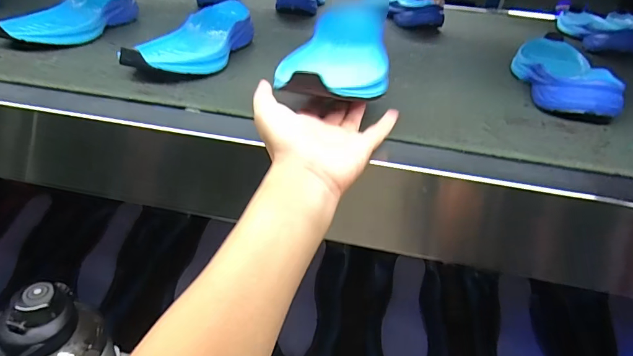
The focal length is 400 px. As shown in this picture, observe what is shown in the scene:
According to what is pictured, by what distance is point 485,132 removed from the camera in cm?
41.5

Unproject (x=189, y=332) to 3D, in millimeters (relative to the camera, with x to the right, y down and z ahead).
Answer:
(-71, 87, 220)

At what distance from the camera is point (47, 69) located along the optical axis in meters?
0.459

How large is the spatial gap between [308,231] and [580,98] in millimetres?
359

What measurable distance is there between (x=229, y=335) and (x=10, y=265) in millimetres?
707

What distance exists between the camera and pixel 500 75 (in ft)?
1.897

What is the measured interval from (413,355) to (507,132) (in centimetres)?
42.2

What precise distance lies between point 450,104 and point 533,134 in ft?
0.302

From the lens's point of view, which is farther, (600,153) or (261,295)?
(600,153)

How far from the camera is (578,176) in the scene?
36.4 cm

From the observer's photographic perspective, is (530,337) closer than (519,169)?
No

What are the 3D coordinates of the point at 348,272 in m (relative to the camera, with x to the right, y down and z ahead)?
(0.064, 0.195, 0.833)

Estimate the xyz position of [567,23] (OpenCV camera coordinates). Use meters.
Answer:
(0.503, -0.309, 0.845)

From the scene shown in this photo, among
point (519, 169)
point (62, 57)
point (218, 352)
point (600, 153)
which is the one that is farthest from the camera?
point (62, 57)

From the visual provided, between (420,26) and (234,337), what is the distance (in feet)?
2.350

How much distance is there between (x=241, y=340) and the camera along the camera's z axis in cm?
22.7

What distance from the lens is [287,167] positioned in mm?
269

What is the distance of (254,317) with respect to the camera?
23.4 cm

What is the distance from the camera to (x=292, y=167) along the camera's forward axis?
268 mm

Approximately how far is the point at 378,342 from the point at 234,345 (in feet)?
1.699

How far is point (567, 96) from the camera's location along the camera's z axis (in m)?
0.454

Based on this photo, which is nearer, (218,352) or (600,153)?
(218,352)

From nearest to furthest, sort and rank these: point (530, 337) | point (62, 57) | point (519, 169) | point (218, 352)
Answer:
point (218, 352)
point (519, 169)
point (62, 57)
point (530, 337)
